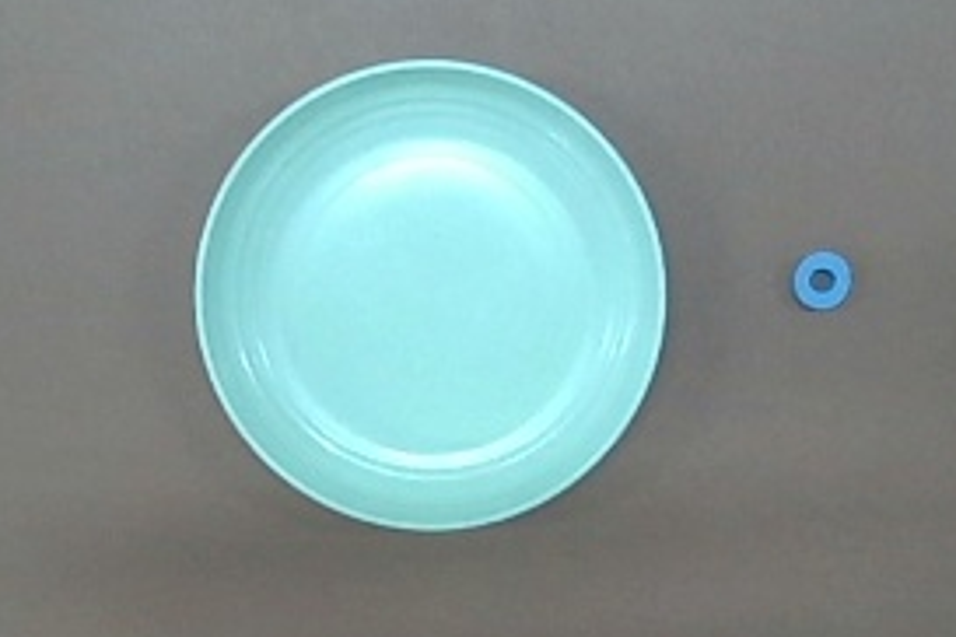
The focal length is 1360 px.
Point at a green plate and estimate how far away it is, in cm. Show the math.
Pixel: (428, 292)
Opposite edges: (430, 61), (430, 530)
Span in the image = 530 − 61 = 469 px
Actual span ≈ 19.7 cm
Depth = focal length × actual span ÷ span in the image = 1360 × 19.7 ÷ 469 = 57.1 cm
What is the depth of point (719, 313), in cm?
59.3
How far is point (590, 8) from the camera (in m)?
0.573
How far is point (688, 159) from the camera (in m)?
0.583
